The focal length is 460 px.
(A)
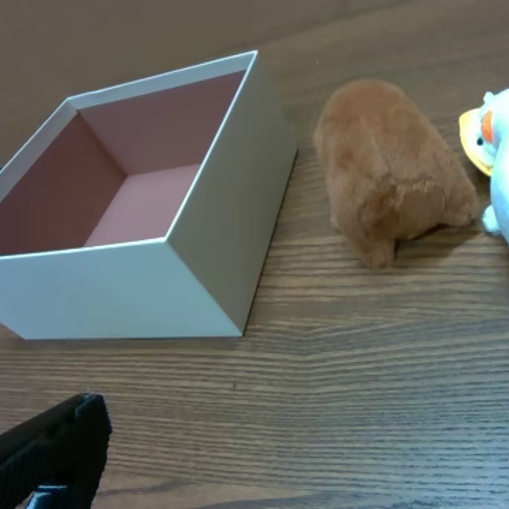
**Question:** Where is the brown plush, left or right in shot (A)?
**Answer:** right

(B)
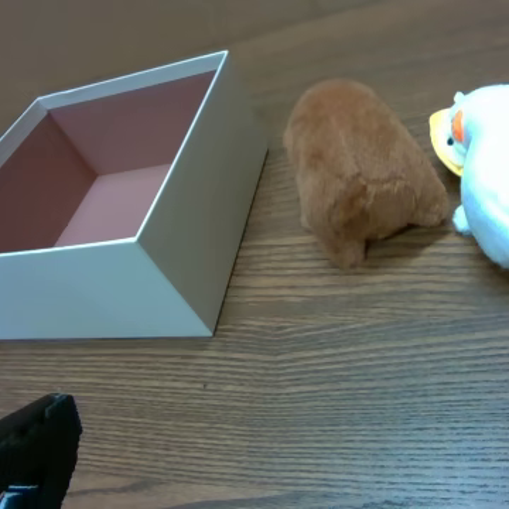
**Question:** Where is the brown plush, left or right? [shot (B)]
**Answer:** right

